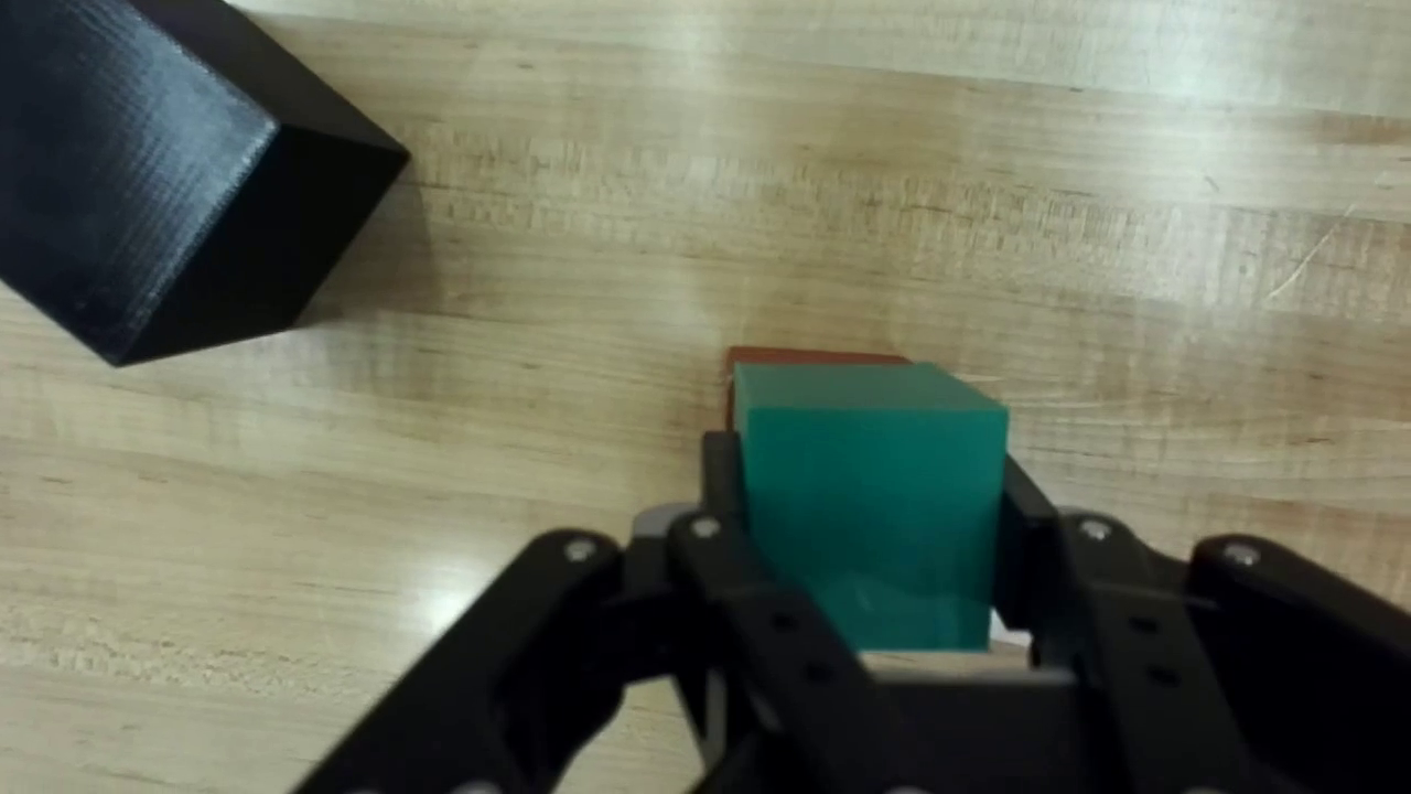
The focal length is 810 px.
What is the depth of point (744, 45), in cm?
21.9
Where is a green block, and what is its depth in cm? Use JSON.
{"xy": [872, 518], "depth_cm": 14.2}
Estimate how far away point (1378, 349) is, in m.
0.224
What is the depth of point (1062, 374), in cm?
23.1
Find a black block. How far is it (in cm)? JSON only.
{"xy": [165, 176], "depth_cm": 16.6}
